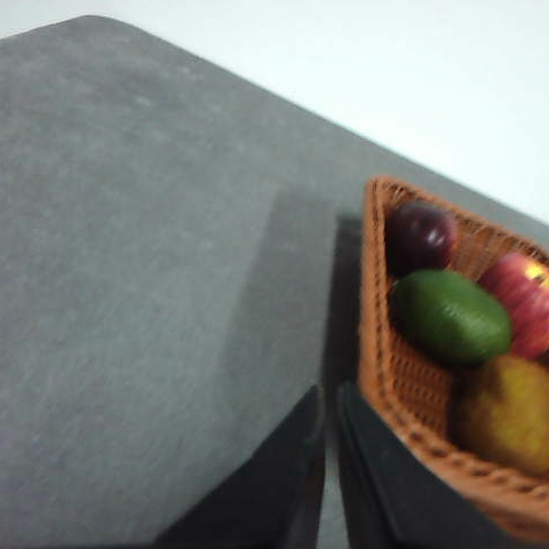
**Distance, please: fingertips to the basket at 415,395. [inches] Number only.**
8.1

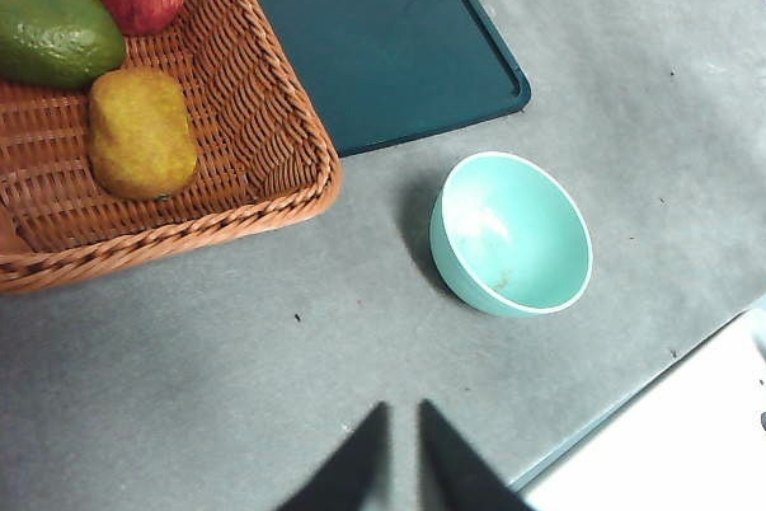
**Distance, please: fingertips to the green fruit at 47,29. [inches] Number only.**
11.6

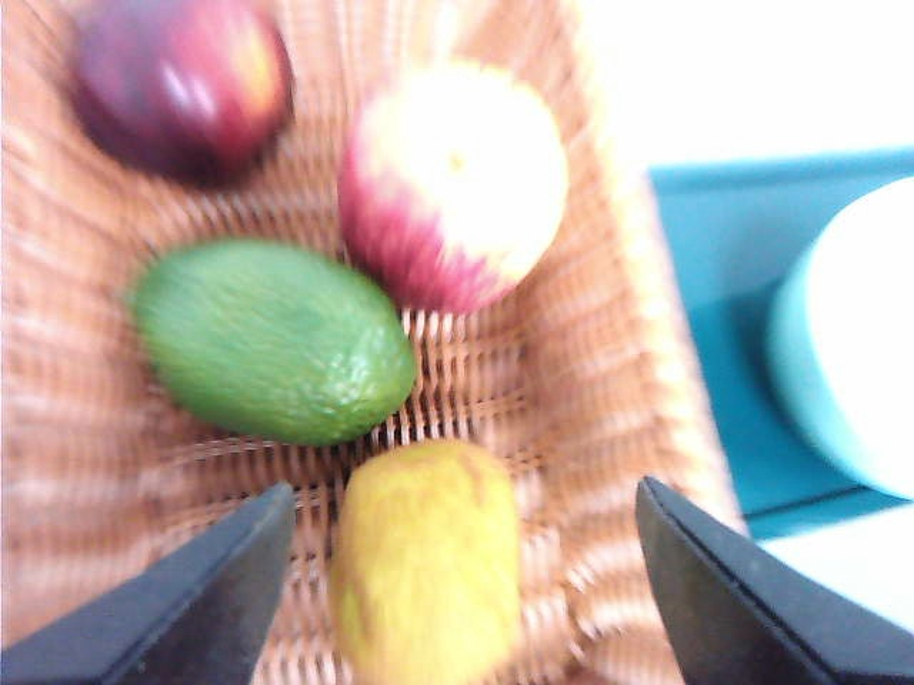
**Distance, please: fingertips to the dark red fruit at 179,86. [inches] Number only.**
5.9

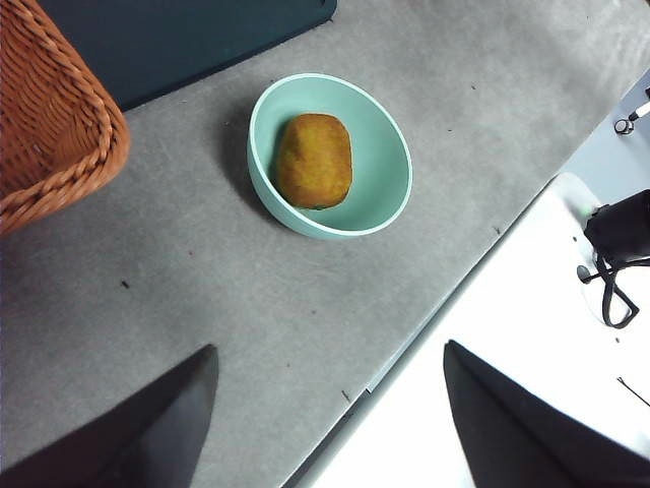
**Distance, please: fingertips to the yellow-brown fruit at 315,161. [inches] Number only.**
8.2

